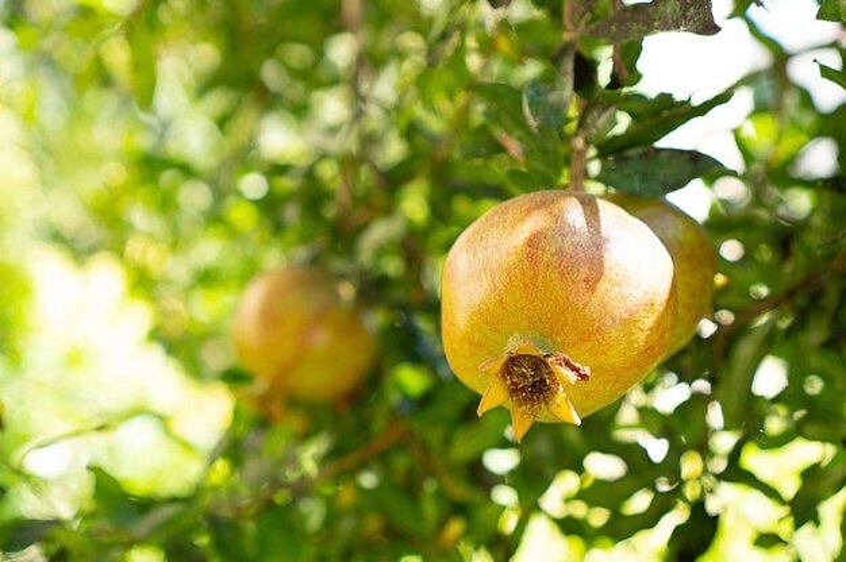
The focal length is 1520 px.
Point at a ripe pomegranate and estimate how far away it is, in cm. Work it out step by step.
Pixel: (554, 307)
Opposite edges: (460, 377), (652, 234)
Size in the image = √((652 - 460)² + (377 - 234)²) = 239 px
True size ≈ 8.1 cm
Depth = focal length × true size / size in the image = 1520 × 8.1 / 239 = 51.5 cm
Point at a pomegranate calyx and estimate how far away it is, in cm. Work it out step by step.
Pixel: (531, 385)
Opposite edges: (488, 385), (585, 380)
Size in the image = √((585 - 488)² + (385 - 380)²) = 97 px
True size ≈ 3.3 cm
Depth = focal length × true size / size in the image = 1520 × 3.3 / 97 = 51.7 cm
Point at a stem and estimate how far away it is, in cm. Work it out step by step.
Pixel: (579, 162)
Opposite edges: (577, 191), (579, 133)
Size in the image = √((579 - 577)² + (191 - 133)²) = 58 px
True size ≈ 2.2 cm
Depth = focal length × true size / size in the image = 1520 × 2.2 / 58 = 57.7 cm
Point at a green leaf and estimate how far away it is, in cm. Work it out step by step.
Pixel: (656, 119)
Opposite edges: (599, 146), (730, 92)
Size in the image = √((730 - 599)² + (146 - 92)²) = 142 px
True size ≈ 5.5 cm
Depth = focal length × true size / size in the image = 1520 × 5.5 / 142 = 58.9 cm
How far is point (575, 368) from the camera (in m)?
0.51
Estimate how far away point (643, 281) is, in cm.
51.3
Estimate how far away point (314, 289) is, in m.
0.88
